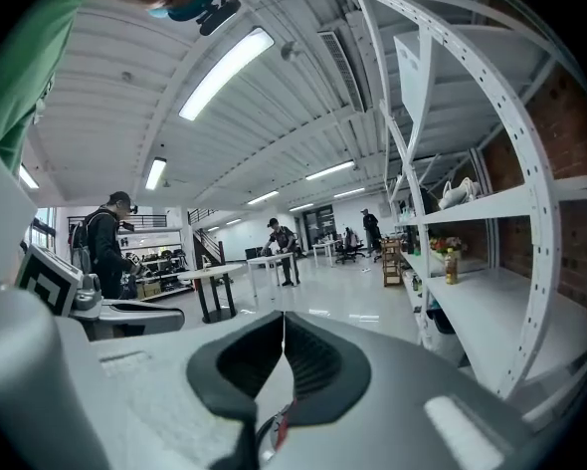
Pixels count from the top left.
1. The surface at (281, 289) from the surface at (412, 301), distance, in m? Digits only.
2.47
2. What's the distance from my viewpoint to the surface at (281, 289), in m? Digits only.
3.17
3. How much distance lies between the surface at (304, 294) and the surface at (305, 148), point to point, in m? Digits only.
2.99
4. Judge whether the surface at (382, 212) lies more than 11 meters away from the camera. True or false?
False.
